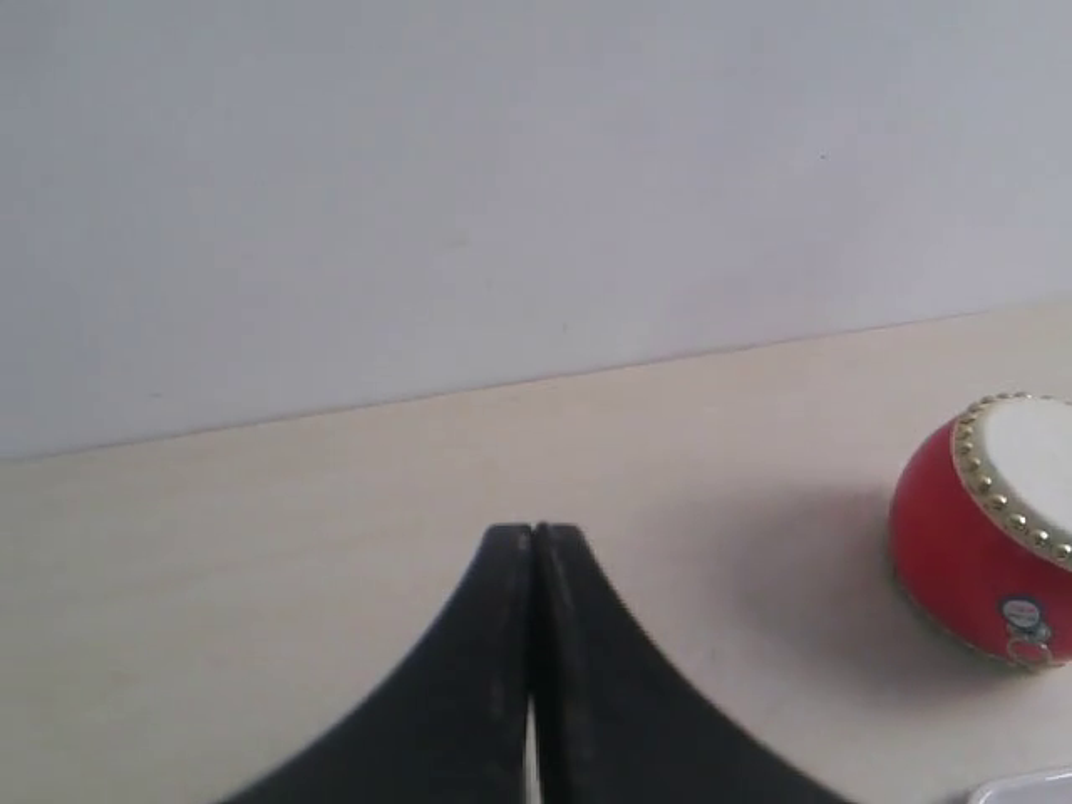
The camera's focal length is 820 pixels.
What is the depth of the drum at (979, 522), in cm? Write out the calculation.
Real span ≈ 13.5 cm
Edge pixels: (979, 402), (979, 649)
Span in pixels = 649 - 402 = 247 px
Distance from the camera = focal length * real span / span in pixels = 820 * 13.5 / 247 = 44.8 cm
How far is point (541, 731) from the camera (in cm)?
9.8
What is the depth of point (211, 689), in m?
0.408
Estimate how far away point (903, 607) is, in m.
0.493
